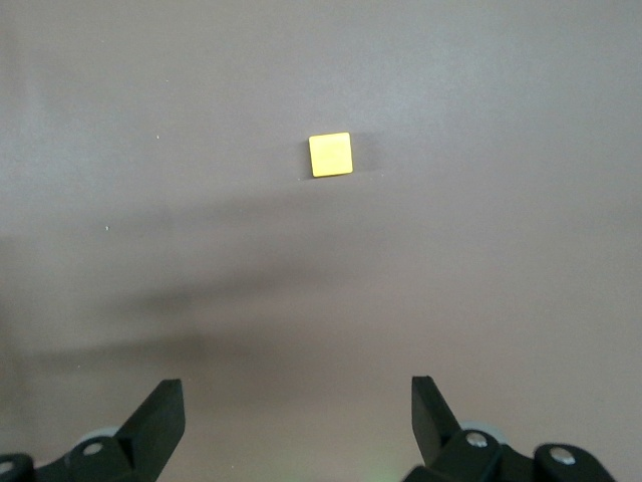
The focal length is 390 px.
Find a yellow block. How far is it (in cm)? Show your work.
Pixel: (331, 151)
Edge pixels: (329, 135), (333, 175)
Span in the image = sqrt((333 - 329)**2 + (175 - 135)**2) = 40 px
Real span ~ 4.9 cm
Distance from the camera = focal length * real span / span in the image = 390 * 4.9 / 40 = 47.8 cm
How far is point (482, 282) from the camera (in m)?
0.562
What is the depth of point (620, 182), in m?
0.522
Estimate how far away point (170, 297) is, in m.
0.580
